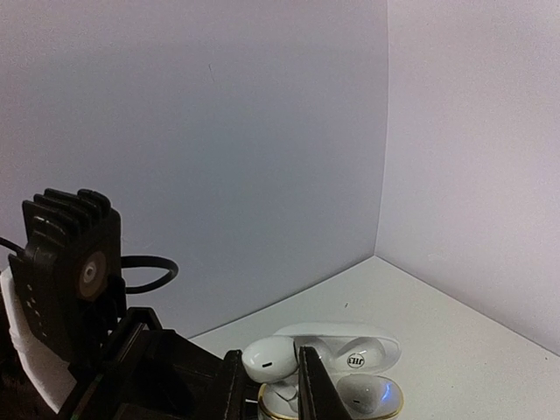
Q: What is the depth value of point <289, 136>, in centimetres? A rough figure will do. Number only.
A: 49
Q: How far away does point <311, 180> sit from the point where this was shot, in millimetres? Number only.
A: 550
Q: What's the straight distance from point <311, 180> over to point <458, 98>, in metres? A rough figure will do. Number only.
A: 0.33
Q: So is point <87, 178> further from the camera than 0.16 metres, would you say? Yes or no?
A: yes
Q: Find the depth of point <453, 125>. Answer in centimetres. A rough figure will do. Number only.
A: 50
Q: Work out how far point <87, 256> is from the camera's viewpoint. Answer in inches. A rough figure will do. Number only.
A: 3
